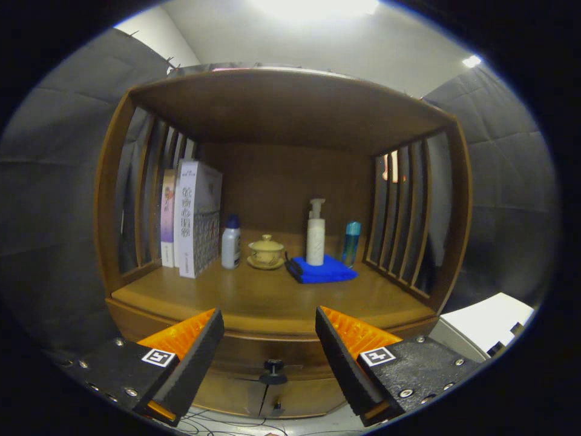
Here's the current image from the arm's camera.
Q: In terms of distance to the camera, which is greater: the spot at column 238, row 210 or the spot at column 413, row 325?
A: the spot at column 238, row 210
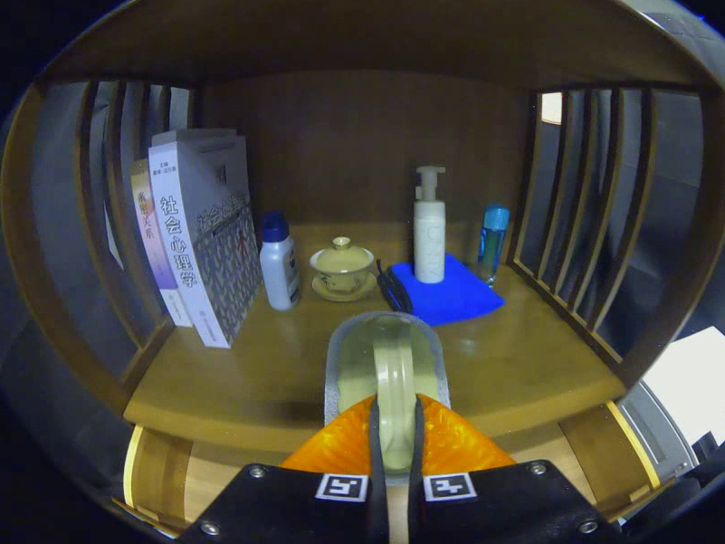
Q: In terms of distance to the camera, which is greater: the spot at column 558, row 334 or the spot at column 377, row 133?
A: the spot at column 377, row 133
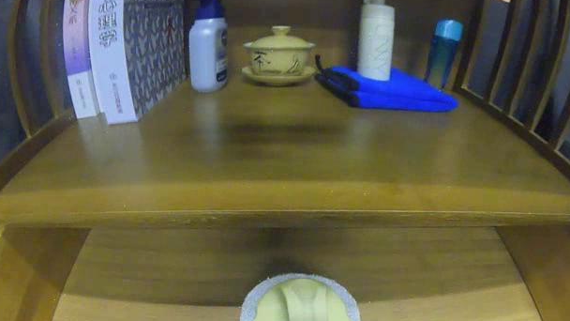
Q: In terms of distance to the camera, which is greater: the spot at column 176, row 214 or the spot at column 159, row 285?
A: the spot at column 159, row 285
